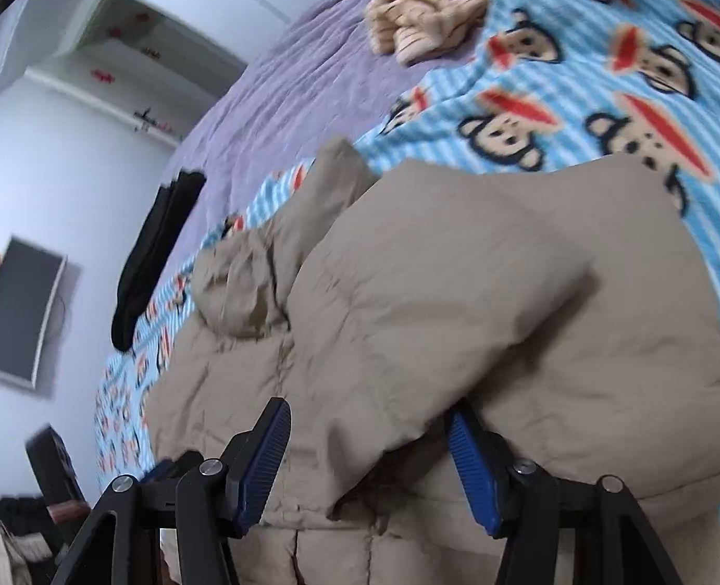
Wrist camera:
Which one is closer to the lens, the spot at [388, 564] or the spot at [315, 194], in this image? Answer in a sentence.
=> Looking at the spot at [388, 564] and the spot at [315, 194], the camera sits closer to the spot at [388, 564].
Which one is closer to the lens, the spot at [450, 353] or the spot at [220, 256], in this image? Answer in a sentence.
=> Looking at the spot at [450, 353] and the spot at [220, 256], the camera sits closer to the spot at [450, 353].
Which one is closer to the lens, the spot at [382, 277] or the spot at [241, 274], in this image? Answer in a sentence.
=> Looking at the spot at [382, 277] and the spot at [241, 274], the camera sits closer to the spot at [382, 277].
Judge whether the spot at [388, 543] lies more than 7.5 cm away from the camera. Return a boolean.
=> True
Based on this photo, what's the distance between the spot at [315, 194] and the spot at [450, 353]? Answer in a sentence.
=> The spot at [315, 194] and the spot at [450, 353] sit about 16.4 cm from each other.
Give the 3D distance separating the spot at [388, 564] and the spot at [382, 277]. Answer in a sentence.
=> Between the spot at [388, 564] and the spot at [382, 277], the distance is 15.3 cm.
